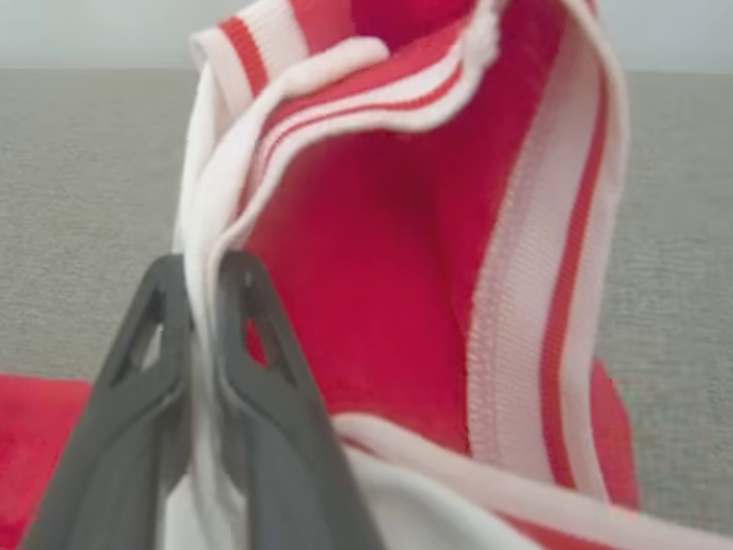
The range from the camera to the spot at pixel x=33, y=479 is 0.20m.
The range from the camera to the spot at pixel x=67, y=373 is 0.25m.
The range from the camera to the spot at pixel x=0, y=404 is 0.22m.
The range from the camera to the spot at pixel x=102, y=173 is 0.34m.
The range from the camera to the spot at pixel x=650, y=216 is 0.30m.
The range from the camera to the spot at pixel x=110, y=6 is 0.58m.
